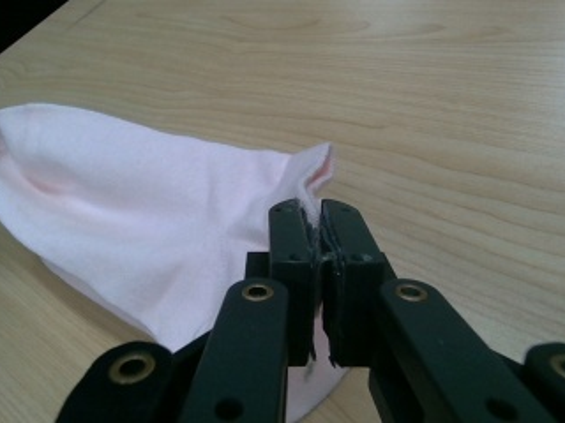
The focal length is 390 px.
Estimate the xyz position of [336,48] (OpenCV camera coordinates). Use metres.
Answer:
(0.037, -0.112, 0.264)

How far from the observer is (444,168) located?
0.183m

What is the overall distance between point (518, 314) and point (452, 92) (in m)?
0.125

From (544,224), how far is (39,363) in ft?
0.767

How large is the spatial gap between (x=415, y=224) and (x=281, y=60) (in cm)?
16.5

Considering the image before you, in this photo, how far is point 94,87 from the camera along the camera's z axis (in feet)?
1.080

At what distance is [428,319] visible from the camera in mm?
65

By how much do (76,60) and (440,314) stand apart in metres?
0.416

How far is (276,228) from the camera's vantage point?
0.296ft

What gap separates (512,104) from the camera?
19.4 cm

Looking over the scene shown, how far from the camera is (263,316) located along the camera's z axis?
6.5 cm

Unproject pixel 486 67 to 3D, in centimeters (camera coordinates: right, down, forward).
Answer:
(11.4, -8.1, 21.4)

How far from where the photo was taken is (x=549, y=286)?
0.464ft

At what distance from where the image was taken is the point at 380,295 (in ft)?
0.238

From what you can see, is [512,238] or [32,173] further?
[32,173]

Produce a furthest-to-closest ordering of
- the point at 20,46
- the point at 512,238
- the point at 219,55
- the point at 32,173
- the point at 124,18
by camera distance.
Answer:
the point at 20,46
the point at 124,18
the point at 219,55
the point at 32,173
the point at 512,238

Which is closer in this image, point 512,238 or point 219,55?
point 512,238
